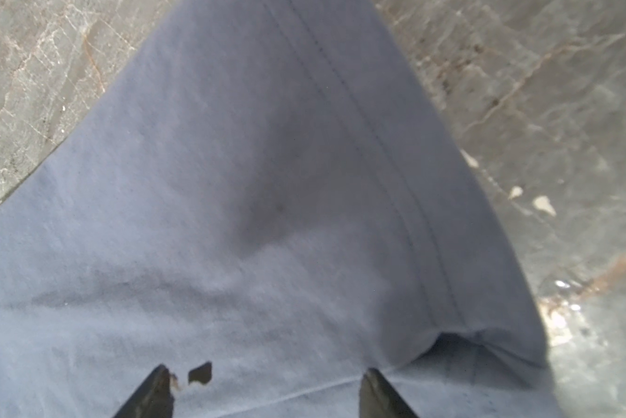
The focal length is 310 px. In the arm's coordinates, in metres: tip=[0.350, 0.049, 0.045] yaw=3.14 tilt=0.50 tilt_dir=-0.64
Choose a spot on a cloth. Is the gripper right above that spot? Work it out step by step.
Cloth: pixel (256, 222)
Going straight down, the gripper lands at: (299, 325)
Error right in the picture ≈ -0.017 m
Error up in the picture ≈ 0.037 m
Picture right, in the arm's axes = (cos(yaw), sin(yaw)) = (cos(3.14), sin(3.14)) = (-1.000, 0.002)
Picture up, in the arm's axes = (-sin(yaw), cos(yaw)) = (-0.002, -1.000)
Move = error right * picture right + error up * picture up = -0.017 * (-1.000, 0.002) + 0.037 * (-0.002, -1.000) = (0.017, -0.037) m
New position = tip + move = (0.350, 0.049) + (0.017, -0.037) = (0.367, 0.012) m
Length of the move = sqrt(0.017^2 + (-0.037)^2) = 0.041 m
Lined up (within 0.02 m)? 0.041 >= 0.02, so no
